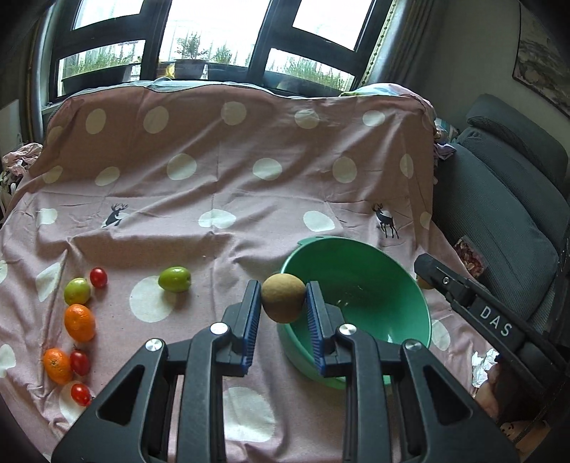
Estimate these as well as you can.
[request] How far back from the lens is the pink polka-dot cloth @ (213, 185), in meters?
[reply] 0.425 meters
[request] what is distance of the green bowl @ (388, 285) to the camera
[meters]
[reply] 0.295 meters
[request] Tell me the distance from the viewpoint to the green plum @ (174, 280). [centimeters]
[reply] 24.5 centimeters
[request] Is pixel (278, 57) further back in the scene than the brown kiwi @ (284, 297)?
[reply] Yep
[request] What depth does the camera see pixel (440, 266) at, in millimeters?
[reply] 124 millimeters
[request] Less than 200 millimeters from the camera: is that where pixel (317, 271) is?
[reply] Nope
